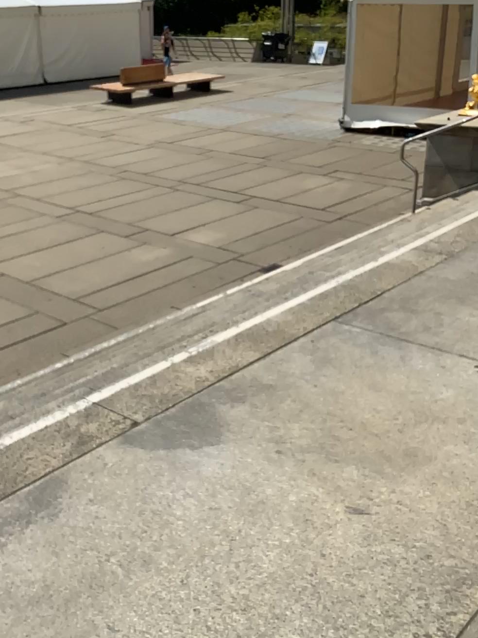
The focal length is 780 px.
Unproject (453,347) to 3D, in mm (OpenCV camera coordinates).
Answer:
(976, 133, 3619)

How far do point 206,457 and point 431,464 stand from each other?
77cm

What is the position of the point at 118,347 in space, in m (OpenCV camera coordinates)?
(-0.56, 0.14, 3.60)

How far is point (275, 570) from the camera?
2.22 metres

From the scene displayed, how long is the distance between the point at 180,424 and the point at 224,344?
0.70 m

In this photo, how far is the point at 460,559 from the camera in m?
2.27

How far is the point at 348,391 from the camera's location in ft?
10.5

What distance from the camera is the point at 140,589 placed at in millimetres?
2153

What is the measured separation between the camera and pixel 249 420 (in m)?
3.00

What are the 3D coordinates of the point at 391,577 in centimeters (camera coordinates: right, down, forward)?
(42, 71, 220)

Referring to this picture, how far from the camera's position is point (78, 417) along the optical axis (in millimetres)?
3027

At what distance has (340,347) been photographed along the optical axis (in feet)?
11.8

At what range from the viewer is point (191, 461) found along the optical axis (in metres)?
2.74

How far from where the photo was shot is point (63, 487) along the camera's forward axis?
8.54 ft

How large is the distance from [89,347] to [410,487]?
5.44ft
